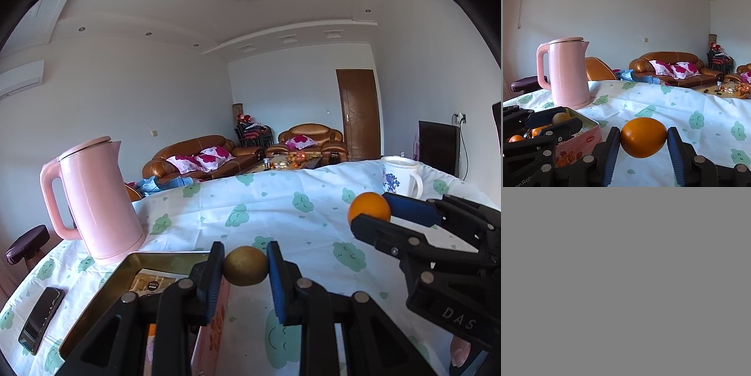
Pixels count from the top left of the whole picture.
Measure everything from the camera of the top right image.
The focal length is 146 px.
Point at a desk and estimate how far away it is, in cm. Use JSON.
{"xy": [656, 183], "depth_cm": 18.8}
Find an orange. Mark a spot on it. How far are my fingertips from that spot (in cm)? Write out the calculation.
Where the fingertips would meet: at (643, 133), depth ≈ 12.9 cm
Orange: at (643, 141), depth ≈ 10.8 cm
Forward = object depth - fingertip depth = 10.8 - 12.9 = -2.1 cm
Right of the fingertips ≈ 0.0 cm
Down from the fingertips ≈ 0.1 cm
Total distance = √(forward² + right² + down²) = √((-2.1)² + 0.0² + 0.1²) = 2.1 cm
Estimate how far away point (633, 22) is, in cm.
270.1
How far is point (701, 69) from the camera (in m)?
3.338
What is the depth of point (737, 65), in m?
3.542
